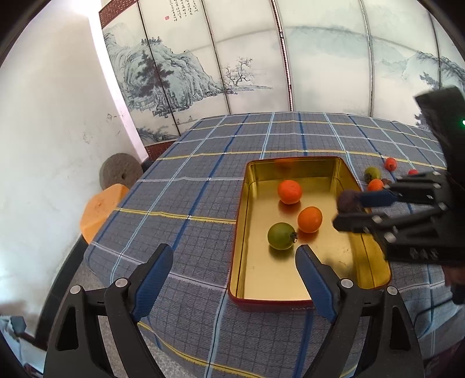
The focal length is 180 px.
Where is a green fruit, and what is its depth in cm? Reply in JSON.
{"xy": [281, 234], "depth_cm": 21.0}
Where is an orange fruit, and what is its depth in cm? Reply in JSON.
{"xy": [310, 217], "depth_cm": 22.2}
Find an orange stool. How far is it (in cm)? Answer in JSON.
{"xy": [104, 202], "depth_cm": 72.9}
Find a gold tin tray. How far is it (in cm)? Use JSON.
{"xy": [265, 280], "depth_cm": 20.2}
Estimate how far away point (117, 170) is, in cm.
135.4
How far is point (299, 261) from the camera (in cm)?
10.5
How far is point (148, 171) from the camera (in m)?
0.49
